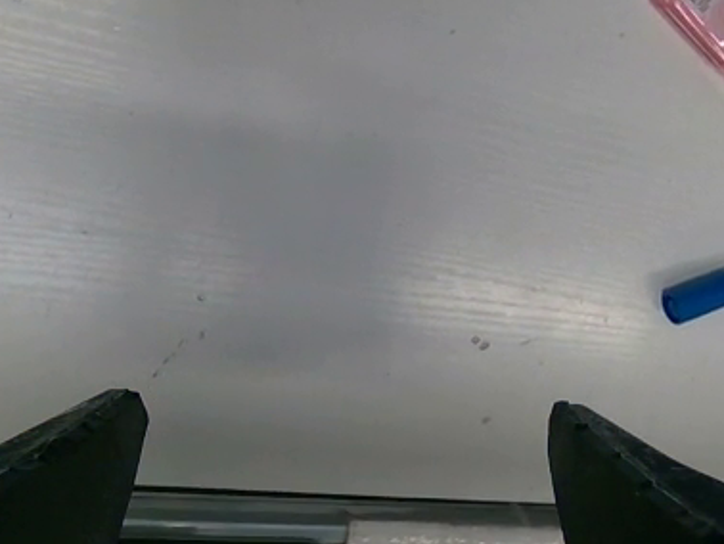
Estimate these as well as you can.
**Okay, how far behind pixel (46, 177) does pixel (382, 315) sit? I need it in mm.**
about 46 millimetres

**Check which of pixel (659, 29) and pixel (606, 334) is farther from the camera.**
pixel (606, 334)

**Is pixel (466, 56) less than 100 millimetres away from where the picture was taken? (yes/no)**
no

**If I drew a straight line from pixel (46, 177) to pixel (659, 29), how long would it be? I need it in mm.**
about 225 millimetres

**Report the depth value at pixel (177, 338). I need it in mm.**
about 291 millimetres

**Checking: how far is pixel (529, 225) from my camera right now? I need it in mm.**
about 303 millimetres

